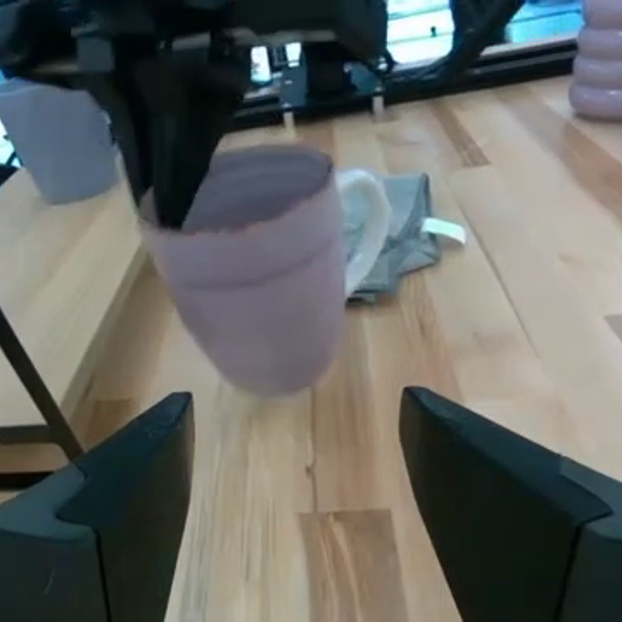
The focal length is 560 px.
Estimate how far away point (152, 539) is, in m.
0.077
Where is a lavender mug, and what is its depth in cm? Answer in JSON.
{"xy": [261, 282], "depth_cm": 21.9}
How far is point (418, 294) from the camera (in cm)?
36.2
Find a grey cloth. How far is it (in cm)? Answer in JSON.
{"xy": [412, 251], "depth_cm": 39.1}
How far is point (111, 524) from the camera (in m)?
0.061
